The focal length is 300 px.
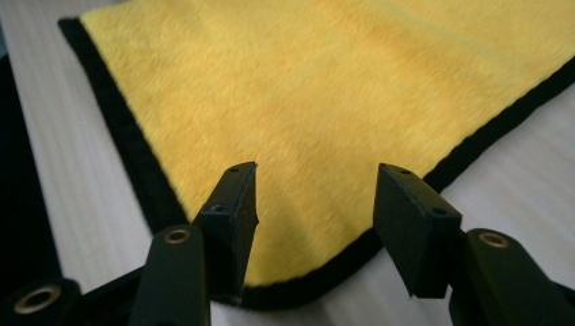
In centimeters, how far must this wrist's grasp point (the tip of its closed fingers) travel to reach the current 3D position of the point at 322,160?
1.2

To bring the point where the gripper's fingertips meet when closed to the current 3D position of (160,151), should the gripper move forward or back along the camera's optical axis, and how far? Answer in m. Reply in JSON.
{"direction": "forward", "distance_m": 0.020}

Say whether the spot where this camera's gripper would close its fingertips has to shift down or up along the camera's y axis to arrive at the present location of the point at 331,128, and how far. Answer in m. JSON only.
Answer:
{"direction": "up", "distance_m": 0.022}

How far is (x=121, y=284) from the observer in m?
0.061

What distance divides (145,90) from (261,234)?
0.346 ft

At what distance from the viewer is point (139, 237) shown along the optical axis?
0.422ft

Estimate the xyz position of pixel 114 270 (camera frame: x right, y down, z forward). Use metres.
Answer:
(-0.073, 0.046, 0.123)

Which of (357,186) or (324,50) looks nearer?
(357,186)

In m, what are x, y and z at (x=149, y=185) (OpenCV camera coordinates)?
(-0.058, 0.010, 0.125)

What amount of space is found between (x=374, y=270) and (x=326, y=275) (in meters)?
0.021

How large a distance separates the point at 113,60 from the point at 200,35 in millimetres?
50

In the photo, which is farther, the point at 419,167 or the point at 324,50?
the point at 324,50

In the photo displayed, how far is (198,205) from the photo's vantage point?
0.113 meters

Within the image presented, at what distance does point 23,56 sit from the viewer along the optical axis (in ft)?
0.589

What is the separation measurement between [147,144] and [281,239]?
0.079 meters

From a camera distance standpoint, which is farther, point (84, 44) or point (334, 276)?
point (84, 44)

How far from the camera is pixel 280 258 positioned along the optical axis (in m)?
0.101

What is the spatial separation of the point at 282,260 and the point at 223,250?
3.6 centimetres

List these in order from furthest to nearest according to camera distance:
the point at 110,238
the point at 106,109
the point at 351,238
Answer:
the point at 106,109, the point at 110,238, the point at 351,238

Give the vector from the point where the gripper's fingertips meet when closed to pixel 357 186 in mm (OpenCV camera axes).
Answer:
(18, 3, 2)

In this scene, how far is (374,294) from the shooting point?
0.381 feet

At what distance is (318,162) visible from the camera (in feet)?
0.396

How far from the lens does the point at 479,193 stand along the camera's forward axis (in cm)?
13.2

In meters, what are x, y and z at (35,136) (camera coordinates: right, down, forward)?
(-0.132, -0.014, 0.153)

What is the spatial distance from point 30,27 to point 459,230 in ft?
0.858

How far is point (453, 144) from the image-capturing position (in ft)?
0.462

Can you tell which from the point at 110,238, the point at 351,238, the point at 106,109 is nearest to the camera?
the point at 351,238
